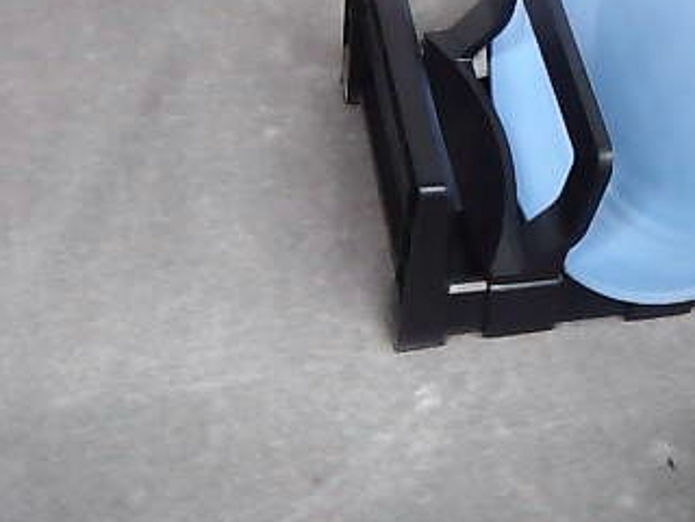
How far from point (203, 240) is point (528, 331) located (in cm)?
11.3

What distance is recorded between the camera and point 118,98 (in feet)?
1.238

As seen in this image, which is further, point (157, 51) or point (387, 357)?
point (157, 51)

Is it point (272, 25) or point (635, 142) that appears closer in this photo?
point (635, 142)

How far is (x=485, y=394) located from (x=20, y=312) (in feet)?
0.477

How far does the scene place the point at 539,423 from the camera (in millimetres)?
307

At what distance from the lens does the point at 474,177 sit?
1.101ft

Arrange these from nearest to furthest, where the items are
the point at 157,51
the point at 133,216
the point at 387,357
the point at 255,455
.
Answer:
the point at 255,455 → the point at 387,357 → the point at 133,216 → the point at 157,51

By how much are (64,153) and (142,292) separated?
6.4 centimetres

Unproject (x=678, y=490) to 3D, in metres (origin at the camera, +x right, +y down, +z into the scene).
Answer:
(0.103, 0.072, 0.294)

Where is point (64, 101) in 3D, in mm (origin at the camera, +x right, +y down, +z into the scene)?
(-98, -56, 375)

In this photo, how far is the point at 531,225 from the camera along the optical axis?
1.016ft

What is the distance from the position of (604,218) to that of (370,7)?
0.098m

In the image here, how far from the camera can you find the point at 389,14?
296mm

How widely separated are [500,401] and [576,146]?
3.33 inches

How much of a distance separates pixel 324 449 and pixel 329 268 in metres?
0.066

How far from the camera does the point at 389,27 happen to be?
0.292 m

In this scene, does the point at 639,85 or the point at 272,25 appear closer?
the point at 639,85

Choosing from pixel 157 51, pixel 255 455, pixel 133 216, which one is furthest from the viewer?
pixel 157 51

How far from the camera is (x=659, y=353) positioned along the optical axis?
32.3cm

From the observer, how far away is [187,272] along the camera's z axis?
13.19 inches

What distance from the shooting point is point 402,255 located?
11.43 inches

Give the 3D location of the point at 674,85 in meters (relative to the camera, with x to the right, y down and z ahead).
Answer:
(0.105, -0.057, 0.310)
